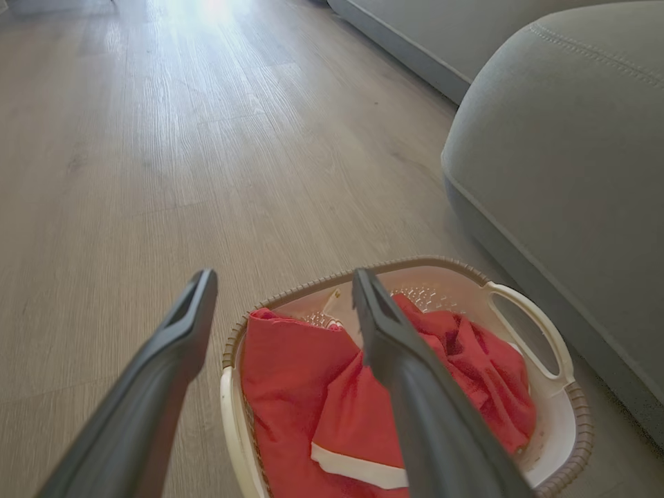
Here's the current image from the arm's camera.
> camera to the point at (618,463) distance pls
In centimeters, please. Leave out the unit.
43.4
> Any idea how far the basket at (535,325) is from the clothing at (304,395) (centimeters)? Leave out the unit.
23.7
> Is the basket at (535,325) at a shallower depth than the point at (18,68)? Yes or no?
Yes.
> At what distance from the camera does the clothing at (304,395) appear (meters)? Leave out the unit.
0.328
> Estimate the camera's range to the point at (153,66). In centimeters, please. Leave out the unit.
107.0
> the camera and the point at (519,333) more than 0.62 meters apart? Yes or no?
No.
